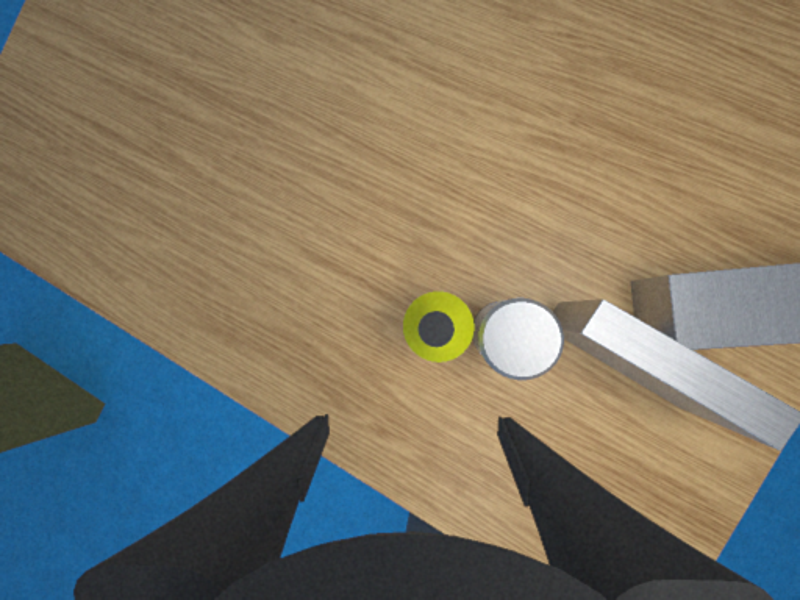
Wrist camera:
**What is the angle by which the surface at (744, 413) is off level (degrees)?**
0

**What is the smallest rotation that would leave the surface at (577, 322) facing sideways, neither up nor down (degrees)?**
0

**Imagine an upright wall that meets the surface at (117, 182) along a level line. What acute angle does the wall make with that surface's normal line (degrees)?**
0

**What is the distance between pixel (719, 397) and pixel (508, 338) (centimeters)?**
17

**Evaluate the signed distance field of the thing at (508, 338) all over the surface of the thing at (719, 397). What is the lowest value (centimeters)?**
1

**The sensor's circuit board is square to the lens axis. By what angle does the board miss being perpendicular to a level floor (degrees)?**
82

